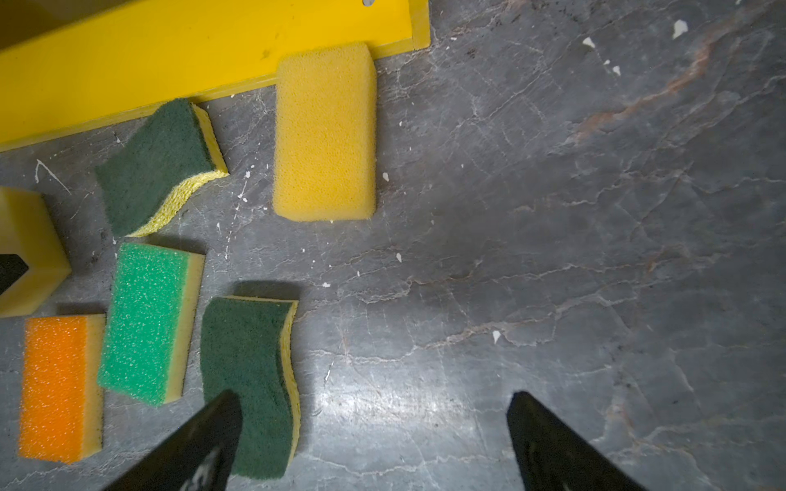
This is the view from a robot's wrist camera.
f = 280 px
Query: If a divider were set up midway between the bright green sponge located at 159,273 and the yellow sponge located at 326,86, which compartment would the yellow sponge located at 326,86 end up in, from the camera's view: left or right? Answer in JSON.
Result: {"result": "right"}
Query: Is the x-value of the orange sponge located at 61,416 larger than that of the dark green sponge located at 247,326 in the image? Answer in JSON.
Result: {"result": "no"}
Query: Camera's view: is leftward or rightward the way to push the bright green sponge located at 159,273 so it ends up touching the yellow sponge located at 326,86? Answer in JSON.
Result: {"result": "rightward"}
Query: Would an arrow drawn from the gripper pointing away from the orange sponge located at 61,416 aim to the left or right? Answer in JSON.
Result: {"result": "right"}
